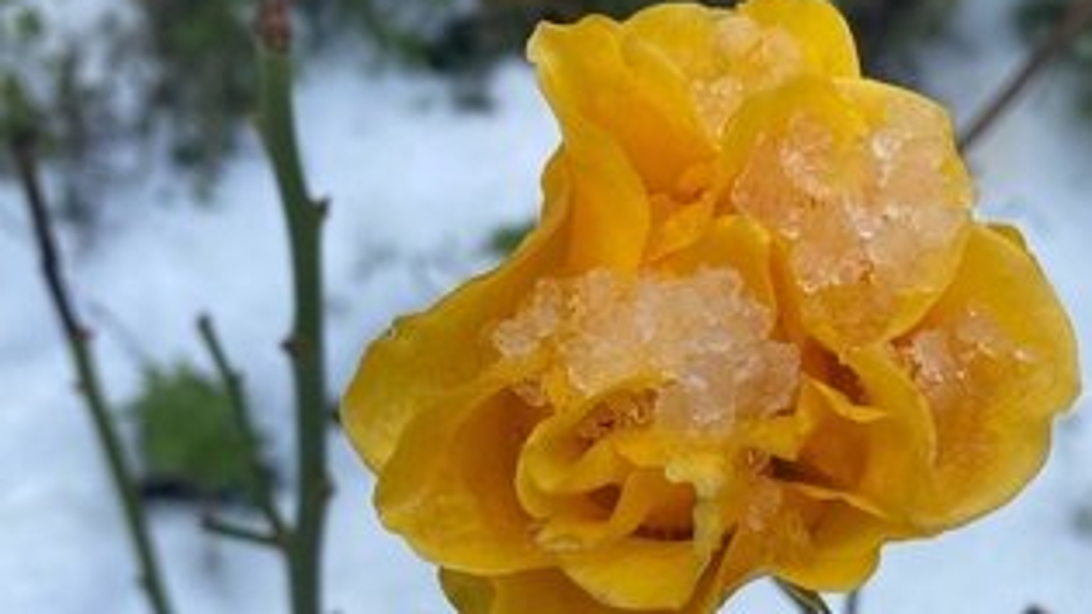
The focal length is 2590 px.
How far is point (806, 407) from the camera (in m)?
0.262
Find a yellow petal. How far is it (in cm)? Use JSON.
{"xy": [989, 379], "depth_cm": 27.3}
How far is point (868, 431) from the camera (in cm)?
26.5
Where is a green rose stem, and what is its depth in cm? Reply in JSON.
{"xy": [296, 570], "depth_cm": 41.6}
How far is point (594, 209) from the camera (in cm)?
26.7
